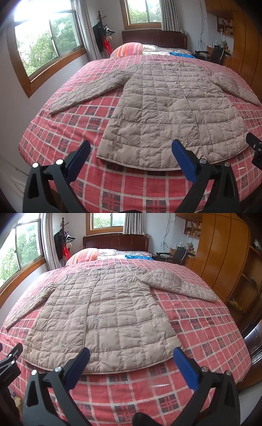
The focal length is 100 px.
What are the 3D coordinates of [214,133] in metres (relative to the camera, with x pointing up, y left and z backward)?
(-0.063, -0.234, -0.201)

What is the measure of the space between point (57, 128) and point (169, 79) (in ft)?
1.658

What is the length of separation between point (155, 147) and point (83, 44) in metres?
2.236

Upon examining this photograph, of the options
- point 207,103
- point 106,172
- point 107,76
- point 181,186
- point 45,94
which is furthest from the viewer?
point 45,94

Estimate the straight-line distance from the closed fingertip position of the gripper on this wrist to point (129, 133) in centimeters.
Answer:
11.3

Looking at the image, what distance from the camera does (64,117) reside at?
33.4 centimetres

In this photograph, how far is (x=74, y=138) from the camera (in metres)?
0.264

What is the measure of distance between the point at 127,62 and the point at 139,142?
582 mm

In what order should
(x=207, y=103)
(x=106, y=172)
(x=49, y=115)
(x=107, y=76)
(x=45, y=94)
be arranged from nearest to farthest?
(x=106, y=172)
(x=207, y=103)
(x=49, y=115)
(x=107, y=76)
(x=45, y=94)

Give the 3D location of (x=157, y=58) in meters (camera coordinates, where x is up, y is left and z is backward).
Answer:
(0.388, -0.198, -0.645)

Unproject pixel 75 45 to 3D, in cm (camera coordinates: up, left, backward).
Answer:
(129.6, 110.9, -144.1)

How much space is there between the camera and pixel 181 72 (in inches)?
17.63

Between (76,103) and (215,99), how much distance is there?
0.561 m

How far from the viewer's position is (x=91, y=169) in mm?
197

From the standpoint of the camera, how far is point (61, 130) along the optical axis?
288 mm

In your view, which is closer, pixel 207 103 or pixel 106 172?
pixel 106 172

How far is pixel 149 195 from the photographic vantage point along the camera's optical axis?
5.70 inches

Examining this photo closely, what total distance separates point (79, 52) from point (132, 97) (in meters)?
1.830

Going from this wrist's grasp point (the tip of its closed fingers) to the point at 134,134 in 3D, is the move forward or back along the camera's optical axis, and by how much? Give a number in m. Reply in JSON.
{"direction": "forward", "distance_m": 0.110}

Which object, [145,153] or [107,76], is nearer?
[145,153]

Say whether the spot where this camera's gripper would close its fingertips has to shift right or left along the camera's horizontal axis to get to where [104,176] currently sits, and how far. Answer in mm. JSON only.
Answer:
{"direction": "left", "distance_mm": 59}

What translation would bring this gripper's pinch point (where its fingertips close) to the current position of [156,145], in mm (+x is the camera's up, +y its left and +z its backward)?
(-45, -59, -84)

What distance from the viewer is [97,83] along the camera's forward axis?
46.3 centimetres

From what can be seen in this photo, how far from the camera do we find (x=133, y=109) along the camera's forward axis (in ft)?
0.963

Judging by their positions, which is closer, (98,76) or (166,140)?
(166,140)

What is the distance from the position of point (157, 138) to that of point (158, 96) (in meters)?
0.157

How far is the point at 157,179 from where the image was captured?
169mm
